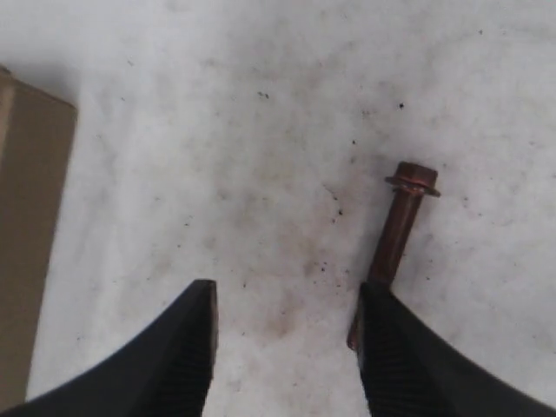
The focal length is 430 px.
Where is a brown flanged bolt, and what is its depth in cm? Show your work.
Position in the image: (413, 182)
Endpoints: (396, 271), (417, 165)
Size in pixels = √((417 − 396)² + (271 − 165)²) = 108 px
True size ≈ 4.1 cm
Distance = focal length × true size / size in pixels = 430 × 4.1 / 108 = 16.3 cm
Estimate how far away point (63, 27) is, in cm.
21.8
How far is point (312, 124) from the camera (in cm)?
18.3
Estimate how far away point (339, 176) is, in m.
0.178
